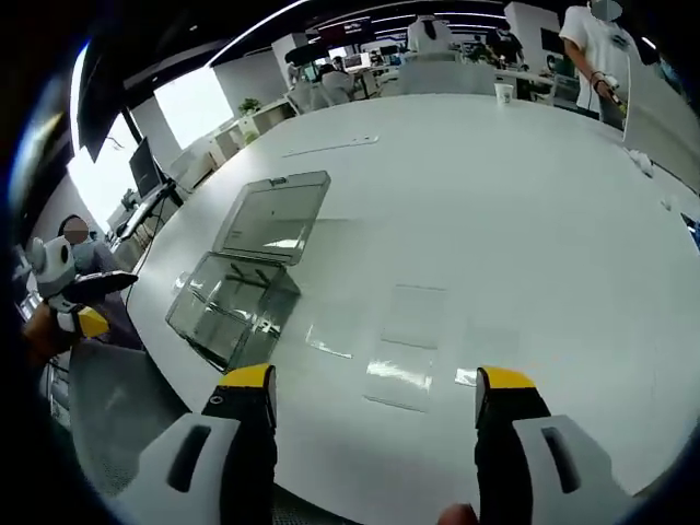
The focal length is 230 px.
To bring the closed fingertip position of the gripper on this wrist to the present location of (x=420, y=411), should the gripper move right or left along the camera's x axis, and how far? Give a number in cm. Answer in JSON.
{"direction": "right", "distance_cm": 2.7}

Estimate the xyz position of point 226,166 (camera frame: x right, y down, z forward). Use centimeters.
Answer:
(-58.9, -41.6, 75.8)

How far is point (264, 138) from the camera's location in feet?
2.918

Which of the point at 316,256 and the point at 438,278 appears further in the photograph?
the point at 316,256

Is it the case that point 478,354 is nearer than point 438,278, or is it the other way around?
point 478,354

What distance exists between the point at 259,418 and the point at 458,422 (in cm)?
13.8

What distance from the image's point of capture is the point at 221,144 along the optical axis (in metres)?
3.213

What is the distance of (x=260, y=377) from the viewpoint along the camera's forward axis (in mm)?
87

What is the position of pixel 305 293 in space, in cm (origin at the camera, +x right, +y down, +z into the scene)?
(-6.8, 2.9, 24.0)

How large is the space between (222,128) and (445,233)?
5.116 meters

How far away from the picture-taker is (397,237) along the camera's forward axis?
10.23 inches

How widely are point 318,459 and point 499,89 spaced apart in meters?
0.985

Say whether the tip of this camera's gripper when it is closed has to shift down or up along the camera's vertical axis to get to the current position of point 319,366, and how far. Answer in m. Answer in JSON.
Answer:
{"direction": "down", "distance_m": 0.032}

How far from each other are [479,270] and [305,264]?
193 millimetres

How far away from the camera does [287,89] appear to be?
4059mm

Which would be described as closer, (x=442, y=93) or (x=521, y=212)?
(x=521, y=212)

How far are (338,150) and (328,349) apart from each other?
1.491ft

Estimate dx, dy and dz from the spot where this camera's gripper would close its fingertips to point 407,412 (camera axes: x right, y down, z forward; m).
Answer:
(0.017, 0.054, 0.019)

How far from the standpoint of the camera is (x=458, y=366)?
15.9cm

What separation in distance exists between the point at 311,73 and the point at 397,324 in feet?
13.871

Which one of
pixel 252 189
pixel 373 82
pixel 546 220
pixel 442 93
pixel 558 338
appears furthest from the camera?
pixel 373 82

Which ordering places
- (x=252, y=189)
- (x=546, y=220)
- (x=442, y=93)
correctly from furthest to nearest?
(x=442, y=93)
(x=252, y=189)
(x=546, y=220)

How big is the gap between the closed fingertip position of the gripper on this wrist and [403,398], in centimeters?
5.4

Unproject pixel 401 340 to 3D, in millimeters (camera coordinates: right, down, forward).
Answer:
(28, 62, 185)

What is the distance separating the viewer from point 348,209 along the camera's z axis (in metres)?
0.317

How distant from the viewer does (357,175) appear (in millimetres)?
378

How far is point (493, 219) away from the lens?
0.245 meters
